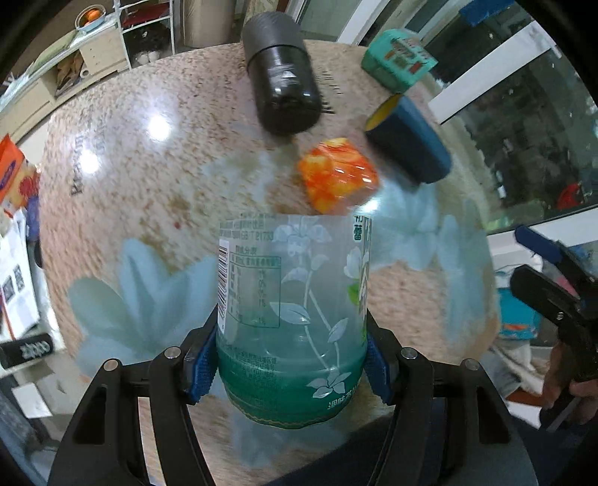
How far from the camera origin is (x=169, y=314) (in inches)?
6.60

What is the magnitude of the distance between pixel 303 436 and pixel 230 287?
0.711 feet

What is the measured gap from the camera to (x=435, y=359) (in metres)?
0.24

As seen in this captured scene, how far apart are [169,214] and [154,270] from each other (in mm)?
50

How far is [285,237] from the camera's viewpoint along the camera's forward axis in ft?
0.21

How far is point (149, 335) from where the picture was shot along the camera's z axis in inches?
6.26

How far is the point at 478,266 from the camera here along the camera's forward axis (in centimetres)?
28.9

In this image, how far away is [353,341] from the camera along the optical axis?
0.07 meters

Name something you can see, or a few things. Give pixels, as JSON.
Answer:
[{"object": "clear green-tinted cup", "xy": [292, 322]}]

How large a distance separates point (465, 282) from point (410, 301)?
0.431ft

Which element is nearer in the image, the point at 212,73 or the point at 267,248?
the point at 267,248

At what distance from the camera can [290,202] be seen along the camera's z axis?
0.693 feet

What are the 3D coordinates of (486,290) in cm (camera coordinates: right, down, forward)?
(33.6, 7.3, 29.2)

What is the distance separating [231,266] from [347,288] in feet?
0.12

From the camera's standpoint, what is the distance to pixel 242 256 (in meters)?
0.07

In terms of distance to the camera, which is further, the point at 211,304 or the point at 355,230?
the point at 211,304

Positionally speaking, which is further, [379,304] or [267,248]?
[379,304]

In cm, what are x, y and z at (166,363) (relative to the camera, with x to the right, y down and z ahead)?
(-4.5, 4.0, 6.5)
